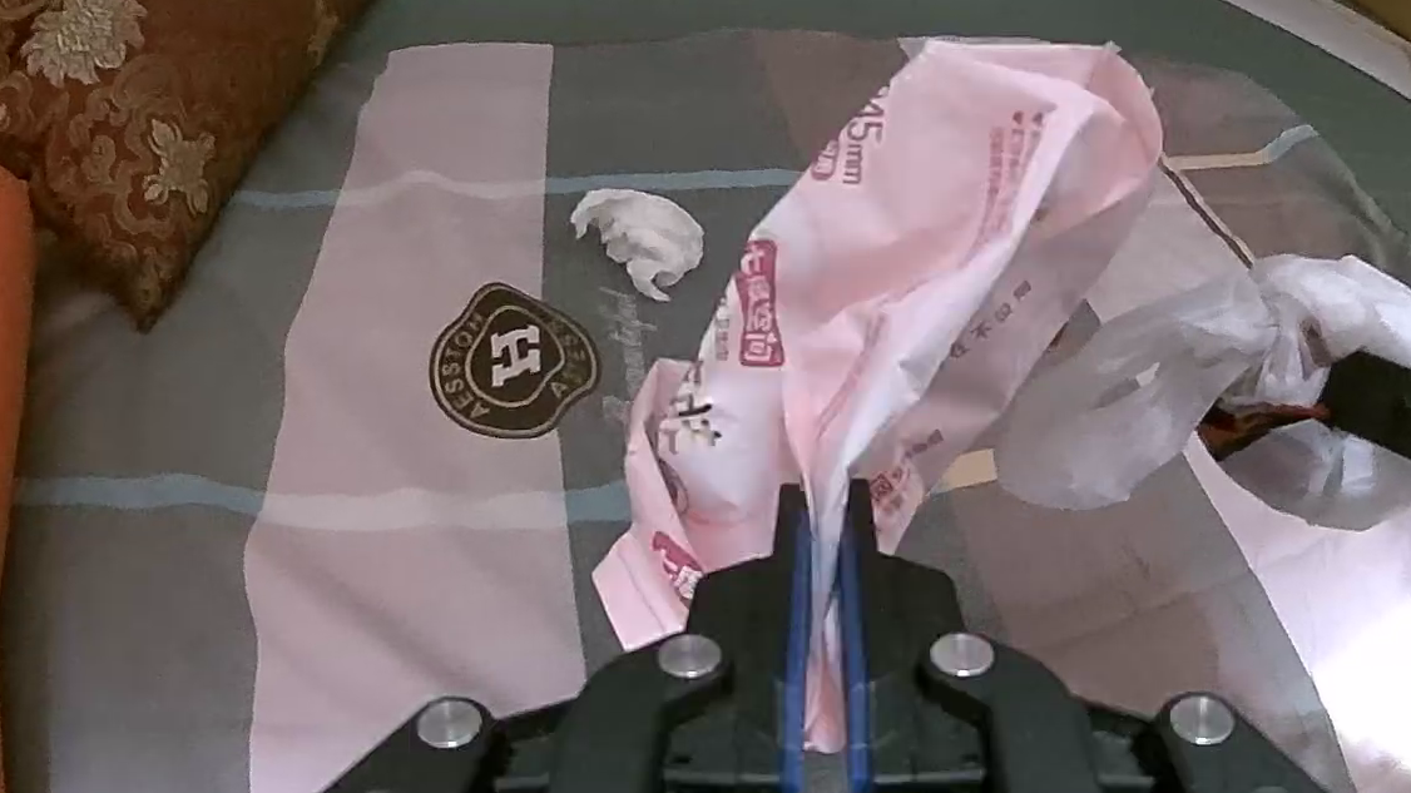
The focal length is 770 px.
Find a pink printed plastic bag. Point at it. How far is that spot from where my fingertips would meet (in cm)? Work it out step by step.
Where the fingertips would meet: pixel (818, 519), depth ≈ 13.1 cm
Pink printed plastic bag: pixel (909, 281), depth ≈ 13.3 cm
Ahead = object depth − fingertip depth = 13.3 − 13.1 = 0.2 cm
Right of the fingertips ≈ 1.6 cm
Down from the fingertips ≈ -4.1 cm
Total distance = √(ahead² + right² + down²) = √(0.2² + 1.6² + (-4.1)²) = 4.4 cm
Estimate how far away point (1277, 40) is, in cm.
85.7
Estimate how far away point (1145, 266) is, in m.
0.43
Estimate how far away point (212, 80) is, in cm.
31.7
